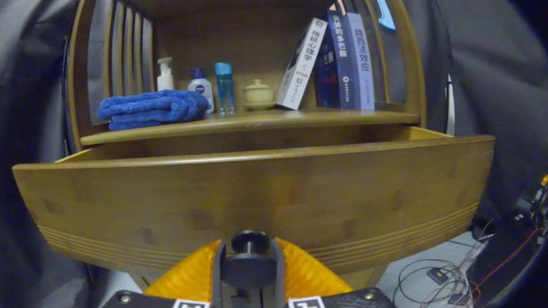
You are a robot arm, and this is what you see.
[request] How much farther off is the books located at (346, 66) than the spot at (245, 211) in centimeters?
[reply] 27.8 cm.
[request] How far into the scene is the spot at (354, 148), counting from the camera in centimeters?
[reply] Roughly 14.2 cm.
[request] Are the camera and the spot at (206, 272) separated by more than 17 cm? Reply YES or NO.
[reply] NO
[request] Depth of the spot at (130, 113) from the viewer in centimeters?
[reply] The spot at (130, 113) sits about 29.5 cm away.
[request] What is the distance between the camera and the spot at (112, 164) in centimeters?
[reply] Estimated at 13.0 cm.
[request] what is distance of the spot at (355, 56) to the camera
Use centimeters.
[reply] Maybe 39.8 cm.
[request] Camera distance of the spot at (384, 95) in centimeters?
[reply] Depth: 38.6 cm.
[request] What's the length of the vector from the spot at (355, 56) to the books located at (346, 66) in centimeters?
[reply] Close to 3.5 cm.
